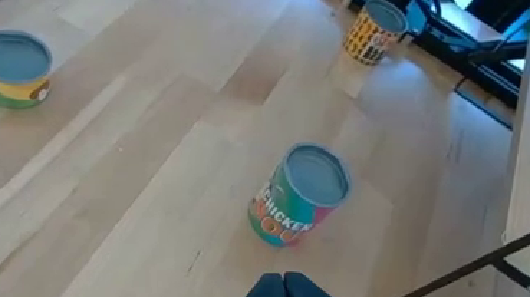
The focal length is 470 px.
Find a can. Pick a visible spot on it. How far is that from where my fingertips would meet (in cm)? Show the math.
Where the fingertips would meet: at (278, 293), depth ≈ 11.0 cm
Can: at (306, 190), depth ≈ 39.4 cm
Forward = object depth - fingertip depth = 39.4 - 11.0 = 28.4 cm
Right of the fingertips ≈ 5.0 cm
Down from the fingertips ≈ -3.7 cm
Distance = sqrt(forward^2 + right^2 + down^2) = sqrt(28.4^2 + 5.0^2 + (-3.7)^2) = 29.1 cm
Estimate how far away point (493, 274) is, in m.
0.535
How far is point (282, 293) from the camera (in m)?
0.092
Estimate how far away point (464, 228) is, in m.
0.553
